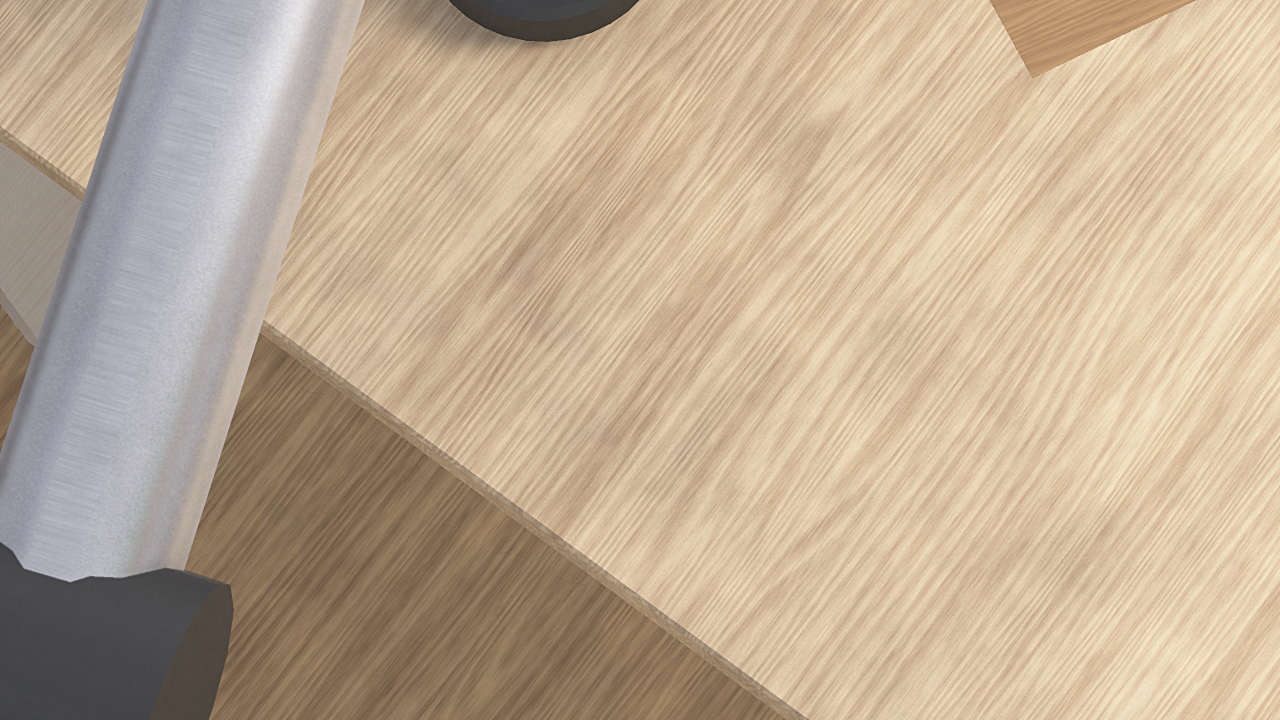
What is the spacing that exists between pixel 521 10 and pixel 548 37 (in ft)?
0.089

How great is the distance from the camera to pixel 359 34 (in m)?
1.690

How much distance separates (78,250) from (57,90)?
537 millimetres

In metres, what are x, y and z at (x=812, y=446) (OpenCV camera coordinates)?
(0.076, 0.038, 1.632)

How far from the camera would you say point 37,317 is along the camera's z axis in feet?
7.317

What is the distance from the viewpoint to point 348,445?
2280 mm

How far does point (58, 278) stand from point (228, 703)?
3.597 feet

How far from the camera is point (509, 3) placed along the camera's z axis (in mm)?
1654

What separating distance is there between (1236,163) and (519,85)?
32.2 centimetres

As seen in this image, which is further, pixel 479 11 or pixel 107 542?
pixel 479 11

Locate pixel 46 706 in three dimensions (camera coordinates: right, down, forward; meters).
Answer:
(-0.179, 0.105, 1.127)

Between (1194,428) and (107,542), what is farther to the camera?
(1194,428)

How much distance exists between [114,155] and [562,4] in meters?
0.511

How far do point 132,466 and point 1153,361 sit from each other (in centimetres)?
62.0

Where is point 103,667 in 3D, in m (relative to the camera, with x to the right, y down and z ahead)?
(-0.162, 0.093, 1.127)

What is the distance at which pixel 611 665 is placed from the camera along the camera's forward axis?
7.345 ft

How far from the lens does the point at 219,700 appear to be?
224.2 centimetres

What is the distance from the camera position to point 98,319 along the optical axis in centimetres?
115.3

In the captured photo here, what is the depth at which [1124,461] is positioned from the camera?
5.331ft

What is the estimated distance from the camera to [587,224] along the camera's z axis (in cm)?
166.2
